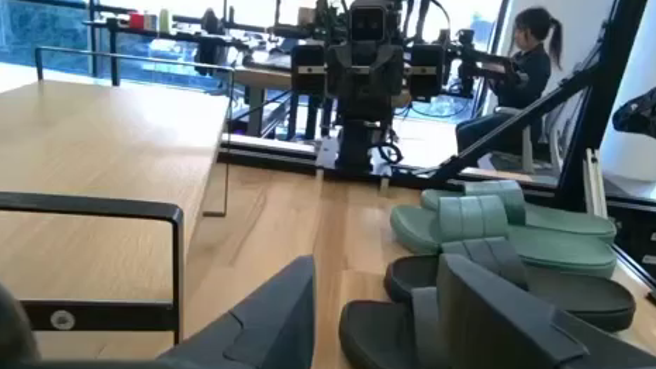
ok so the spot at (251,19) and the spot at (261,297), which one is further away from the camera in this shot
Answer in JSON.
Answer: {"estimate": "spot at (251,19)"}
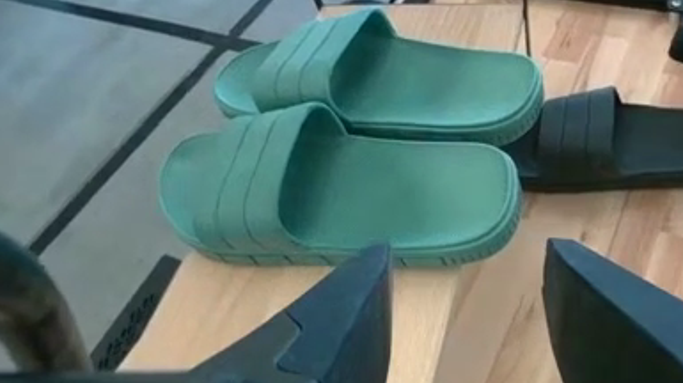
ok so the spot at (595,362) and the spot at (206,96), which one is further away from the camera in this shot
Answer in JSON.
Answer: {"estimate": "spot at (206,96)"}
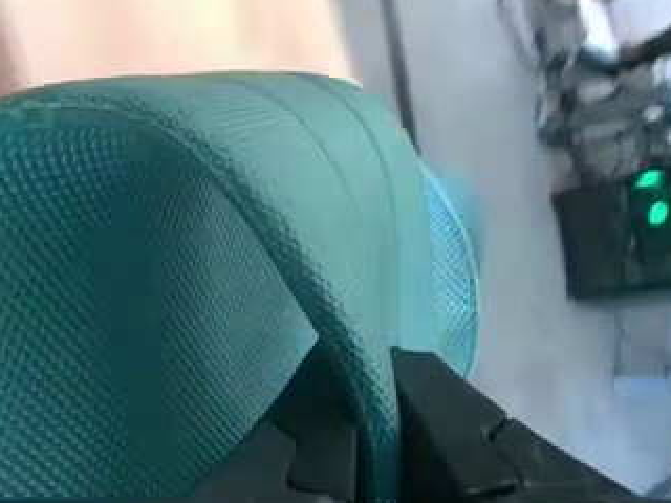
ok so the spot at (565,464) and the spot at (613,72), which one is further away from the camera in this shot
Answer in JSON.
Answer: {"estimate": "spot at (613,72)"}
